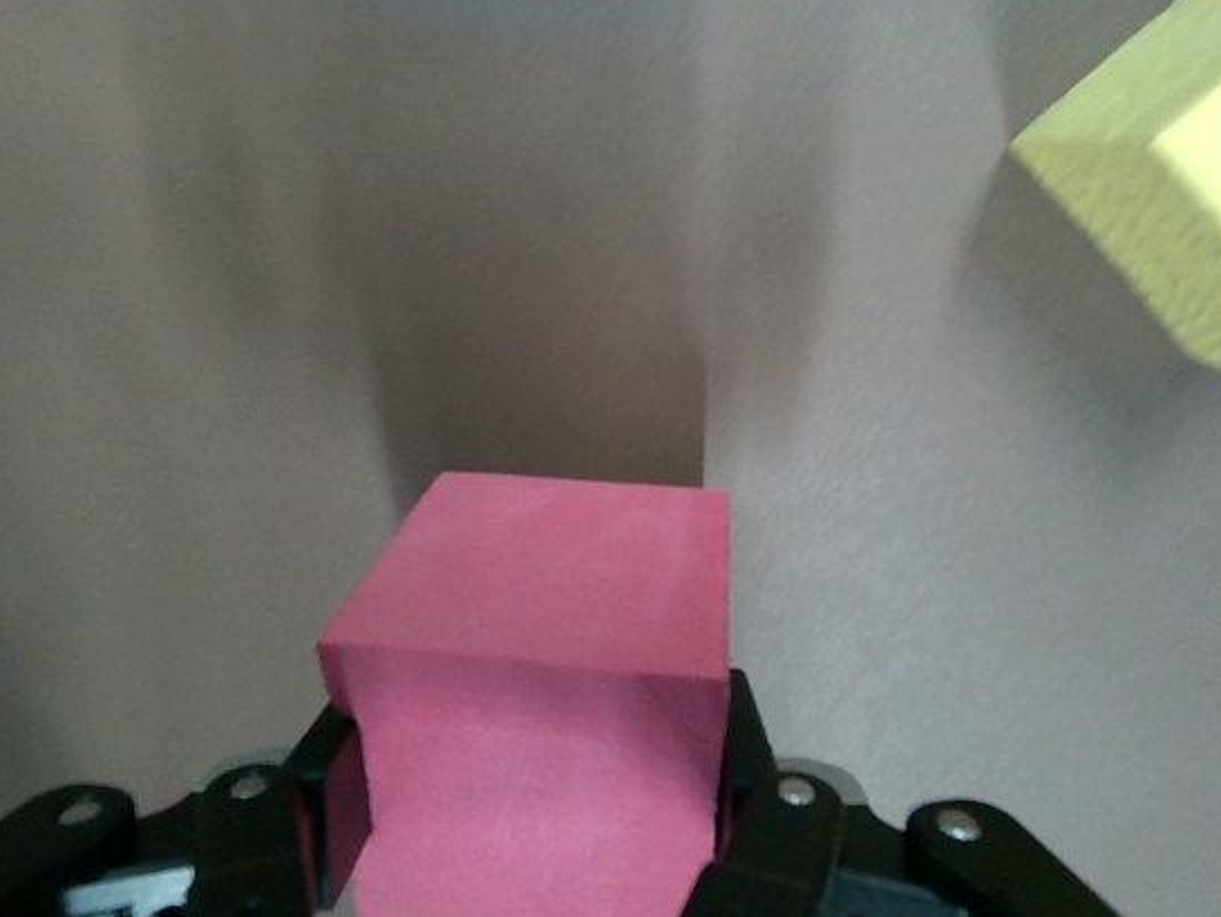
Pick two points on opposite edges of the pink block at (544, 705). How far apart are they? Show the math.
Physical size ~ 5.7 cm
Edge pixels: (338, 705), (725, 705)
Size in pixels = 725 - 338 = 387 px
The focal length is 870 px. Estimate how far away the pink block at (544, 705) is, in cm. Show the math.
Distance = focal length * physical size / size in pixels = 870 * 5.7 / 387 = 12.8 cm
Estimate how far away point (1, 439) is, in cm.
21.4
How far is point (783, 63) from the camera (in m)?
0.171
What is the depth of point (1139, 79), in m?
0.140
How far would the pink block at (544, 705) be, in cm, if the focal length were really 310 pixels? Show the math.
Distance = focal length * physical size / size in pixels = 310 * 5.7 / 387 = 4.6 cm
